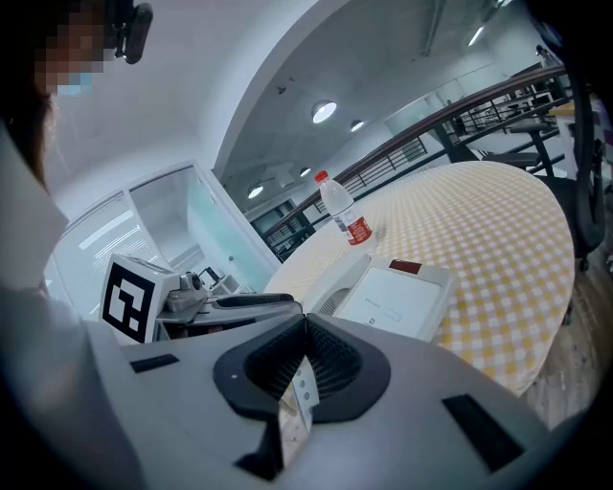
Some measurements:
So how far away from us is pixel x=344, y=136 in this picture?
4.85 metres.
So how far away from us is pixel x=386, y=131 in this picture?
4.11 metres.
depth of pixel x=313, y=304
0.18 metres.
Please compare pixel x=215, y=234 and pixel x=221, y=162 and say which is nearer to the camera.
Pixel x=221, y=162.
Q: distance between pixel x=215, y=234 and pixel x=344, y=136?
5.80 metres.
